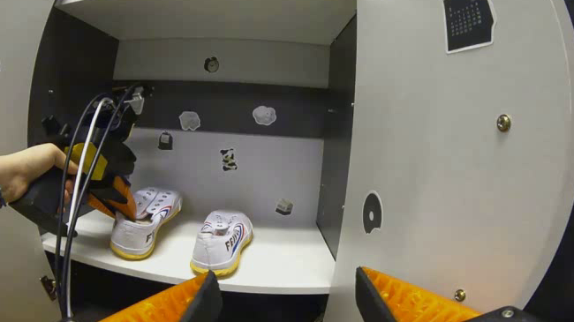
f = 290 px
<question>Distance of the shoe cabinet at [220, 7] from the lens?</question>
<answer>about 38.0 centimetres</answer>
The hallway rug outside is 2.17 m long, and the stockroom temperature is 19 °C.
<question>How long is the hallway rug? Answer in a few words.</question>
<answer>2.17 m long</answer>
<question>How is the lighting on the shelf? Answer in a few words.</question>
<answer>Bright enough to see clearly</answer>
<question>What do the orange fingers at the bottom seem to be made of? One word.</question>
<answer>Rubber</answer>
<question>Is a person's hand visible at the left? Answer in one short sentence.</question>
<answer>Yes, a hand is visible at the left edge.</answer>
